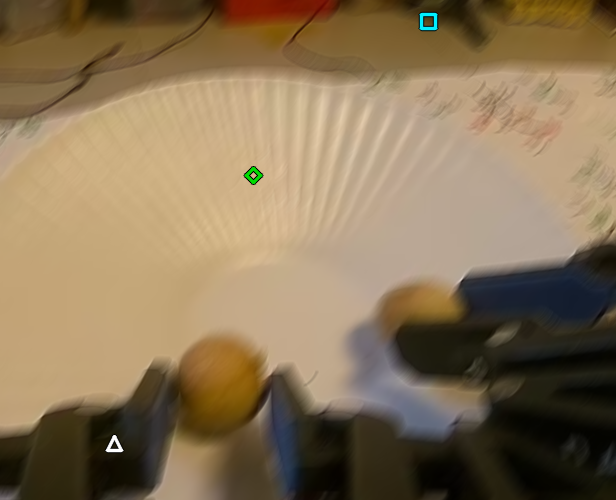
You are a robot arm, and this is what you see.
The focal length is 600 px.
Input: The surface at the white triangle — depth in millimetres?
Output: 102 mm.
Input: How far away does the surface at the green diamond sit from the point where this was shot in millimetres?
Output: 236 mm.
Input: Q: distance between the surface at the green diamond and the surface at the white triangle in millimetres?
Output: 150 mm.
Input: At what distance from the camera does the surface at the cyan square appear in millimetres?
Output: 1192 mm.
